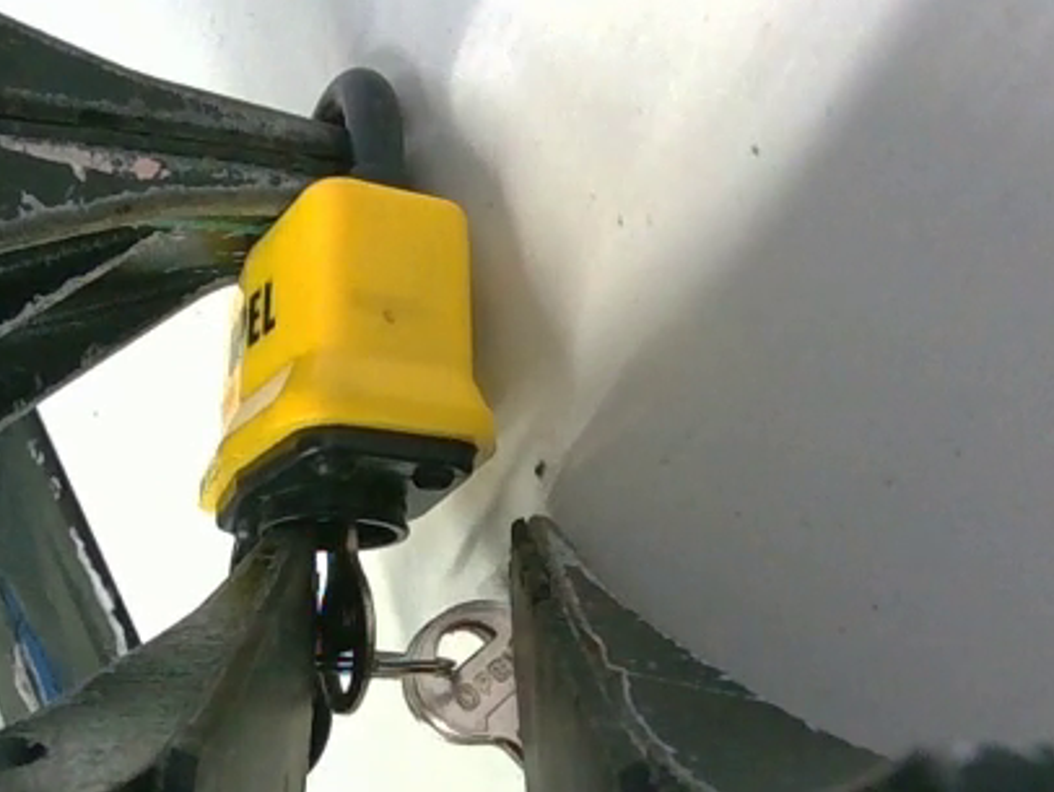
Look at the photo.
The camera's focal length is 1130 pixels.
I need the image direction: is the silver key up or down from the yellow plastic-cased padlock in this shot?
down
Is the yellow plastic-cased padlock more than 0.82 inches wide from edge to edge?
Yes
